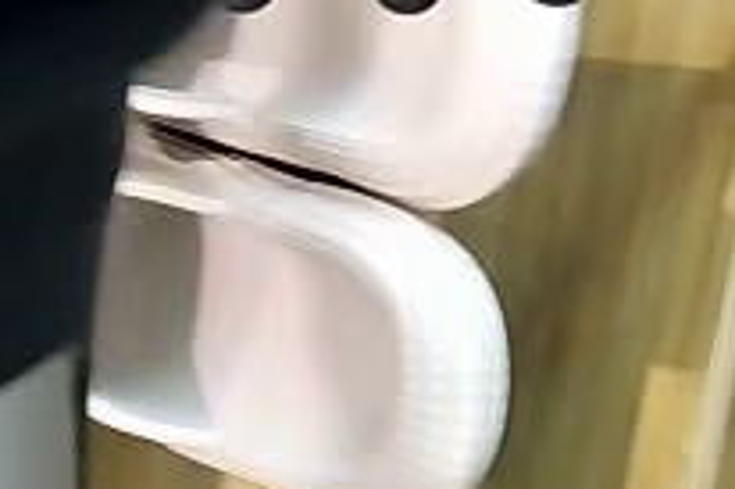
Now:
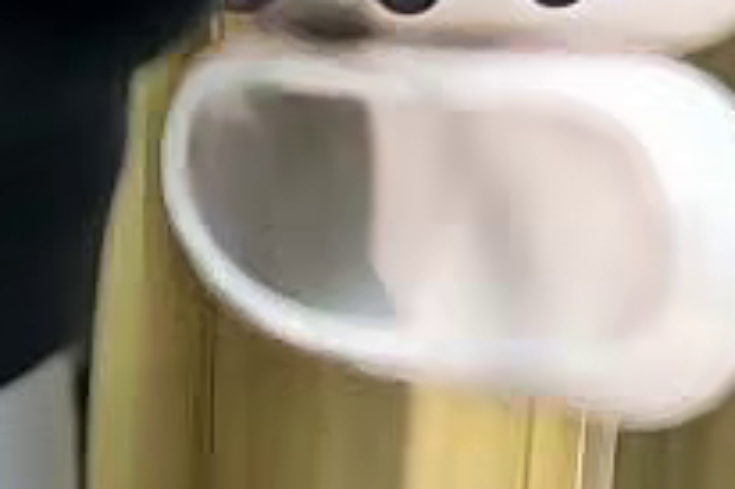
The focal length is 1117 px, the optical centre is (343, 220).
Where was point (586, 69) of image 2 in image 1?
[366, 212]
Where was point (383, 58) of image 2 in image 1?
[215, 176]
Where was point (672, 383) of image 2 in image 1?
out of view
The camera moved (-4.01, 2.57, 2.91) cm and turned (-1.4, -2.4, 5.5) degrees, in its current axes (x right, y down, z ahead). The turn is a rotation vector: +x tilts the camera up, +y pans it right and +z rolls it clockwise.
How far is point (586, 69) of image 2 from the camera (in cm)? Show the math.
Same point in image 1: (366, 212)
Lens distortion: small
Corrected for the turn = (366, 212) rotated by (1.4, 2.4, -5.5) degrees = (411, 180)
Shift in x = 411 - 586 = -175 px
Pixels from centre = 411 - 343 = 68 px
Depth = (focal length * move right - pixels from centre * move ahead) / shift = (1117 * (-4.01) - 68 * 2.91) / (-175) = (-4479.17 - 197.88) / (-175) = -4677.05 / (-175) = 26.7 cm
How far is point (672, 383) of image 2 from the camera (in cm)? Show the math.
Same point in image 1: out of view, so can't triangulate
Depth: about 24.7 cm
